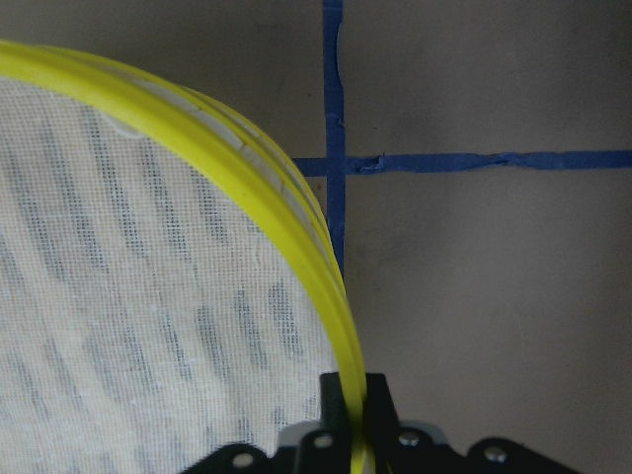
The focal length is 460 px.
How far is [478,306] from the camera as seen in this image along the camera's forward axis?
0.882ft

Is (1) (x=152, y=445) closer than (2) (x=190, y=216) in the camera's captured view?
No

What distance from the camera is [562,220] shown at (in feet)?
0.840

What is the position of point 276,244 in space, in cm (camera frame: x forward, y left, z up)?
(11.7, 1.1, -0.2)

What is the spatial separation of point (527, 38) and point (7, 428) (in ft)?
1.013

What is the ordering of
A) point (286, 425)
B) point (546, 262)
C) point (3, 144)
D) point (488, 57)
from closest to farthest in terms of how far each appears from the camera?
point (3, 144)
point (286, 425)
point (488, 57)
point (546, 262)

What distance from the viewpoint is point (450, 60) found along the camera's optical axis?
0.229 meters

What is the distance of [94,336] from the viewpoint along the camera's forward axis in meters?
0.199

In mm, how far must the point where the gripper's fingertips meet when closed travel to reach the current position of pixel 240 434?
71

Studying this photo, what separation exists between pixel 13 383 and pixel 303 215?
0.164 m

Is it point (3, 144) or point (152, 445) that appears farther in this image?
point (152, 445)

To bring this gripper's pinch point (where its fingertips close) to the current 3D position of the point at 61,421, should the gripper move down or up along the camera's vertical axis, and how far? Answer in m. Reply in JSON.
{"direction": "down", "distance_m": 0.027}

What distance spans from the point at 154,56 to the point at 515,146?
189mm

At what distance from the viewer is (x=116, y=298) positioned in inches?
7.64

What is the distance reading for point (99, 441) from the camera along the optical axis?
212mm

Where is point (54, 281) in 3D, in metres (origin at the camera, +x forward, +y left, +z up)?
(0.191, 0.109, -0.019)

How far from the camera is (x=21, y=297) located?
19.2cm

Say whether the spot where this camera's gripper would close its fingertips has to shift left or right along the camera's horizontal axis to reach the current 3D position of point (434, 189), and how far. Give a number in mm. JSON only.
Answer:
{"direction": "right", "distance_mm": 51}

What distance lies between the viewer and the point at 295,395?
0.632ft

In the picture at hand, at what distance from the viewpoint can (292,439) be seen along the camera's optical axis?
0.397 ft

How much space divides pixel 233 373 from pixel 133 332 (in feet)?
0.153

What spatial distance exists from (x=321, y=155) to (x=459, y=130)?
7.3 centimetres

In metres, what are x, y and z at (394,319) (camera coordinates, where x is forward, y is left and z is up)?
(0.268, -0.045, -0.048)

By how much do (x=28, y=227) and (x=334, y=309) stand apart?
0.441 feet

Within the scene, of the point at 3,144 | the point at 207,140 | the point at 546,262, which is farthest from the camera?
the point at 546,262

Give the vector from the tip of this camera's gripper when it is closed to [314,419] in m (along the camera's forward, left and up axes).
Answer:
(0.030, 0.013, -0.018)

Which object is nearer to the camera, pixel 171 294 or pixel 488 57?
pixel 171 294
